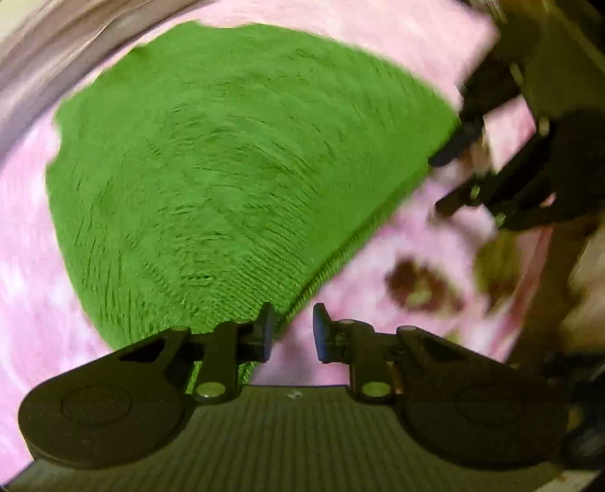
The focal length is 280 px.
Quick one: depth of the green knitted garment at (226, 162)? 8.1 inches
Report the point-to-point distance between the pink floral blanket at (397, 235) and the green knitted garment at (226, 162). 5.4 inches
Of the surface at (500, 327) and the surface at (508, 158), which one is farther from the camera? The surface at (508, 158)
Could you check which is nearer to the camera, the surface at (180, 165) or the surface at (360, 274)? The surface at (360, 274)
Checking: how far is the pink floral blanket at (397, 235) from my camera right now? 6.8 inches
